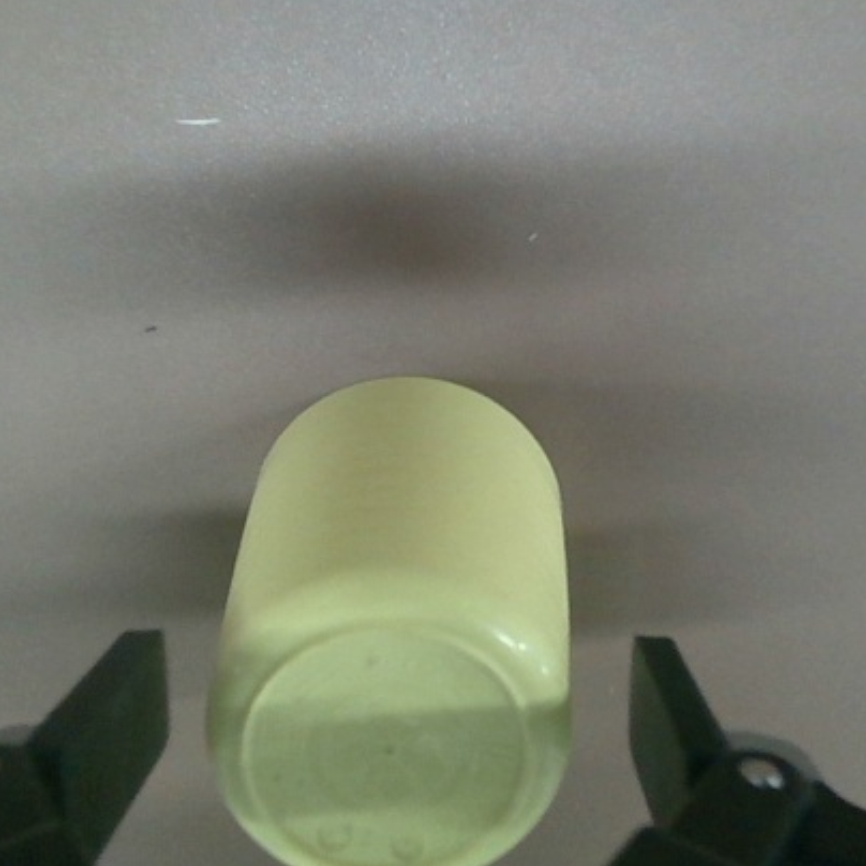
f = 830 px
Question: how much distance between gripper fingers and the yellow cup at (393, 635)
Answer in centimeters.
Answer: 4.8 cm

